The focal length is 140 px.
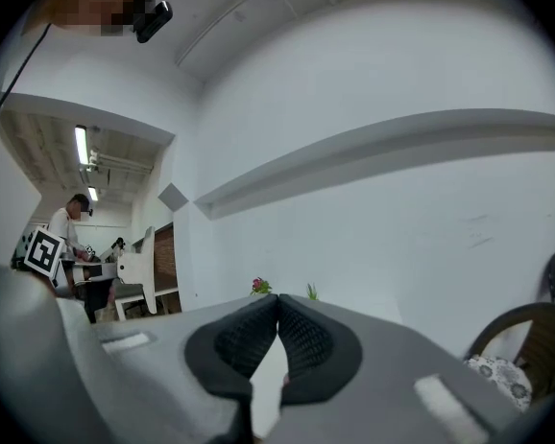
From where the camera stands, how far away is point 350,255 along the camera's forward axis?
1.997ft

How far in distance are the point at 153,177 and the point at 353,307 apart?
3.55m

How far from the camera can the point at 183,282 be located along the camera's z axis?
1.09m

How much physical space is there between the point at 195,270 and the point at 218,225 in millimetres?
401

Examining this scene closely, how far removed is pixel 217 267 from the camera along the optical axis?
1.12 meters

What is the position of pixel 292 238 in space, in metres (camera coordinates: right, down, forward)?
(0.080, 0.088, 0.775)

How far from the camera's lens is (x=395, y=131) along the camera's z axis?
461 millimetres

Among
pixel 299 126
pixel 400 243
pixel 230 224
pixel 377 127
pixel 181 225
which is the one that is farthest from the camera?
pixel 181 225

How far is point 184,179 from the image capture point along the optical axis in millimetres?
1058

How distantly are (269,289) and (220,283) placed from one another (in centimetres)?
52.8

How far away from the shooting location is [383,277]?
522mm

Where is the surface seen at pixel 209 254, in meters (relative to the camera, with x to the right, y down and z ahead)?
(-0.561, 0.270, 1.124)

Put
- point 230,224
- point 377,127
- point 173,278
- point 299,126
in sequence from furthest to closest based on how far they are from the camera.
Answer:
point 173,278 > point 230,224 > point 299,126 > point 377,127

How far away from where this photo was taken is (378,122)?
0.42 m

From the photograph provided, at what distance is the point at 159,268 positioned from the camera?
7.121ft

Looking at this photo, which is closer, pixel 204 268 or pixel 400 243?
pixel 400 243

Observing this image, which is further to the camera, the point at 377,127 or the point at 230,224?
the point at 230,224

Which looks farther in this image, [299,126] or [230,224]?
[230,224]

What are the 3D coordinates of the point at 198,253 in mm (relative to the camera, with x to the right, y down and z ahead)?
(-628, 251, 1054)

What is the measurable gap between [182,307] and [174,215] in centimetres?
90.3

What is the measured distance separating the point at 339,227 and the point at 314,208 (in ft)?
0.52

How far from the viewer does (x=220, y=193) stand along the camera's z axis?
101.5cm

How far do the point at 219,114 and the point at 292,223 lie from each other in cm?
109.5
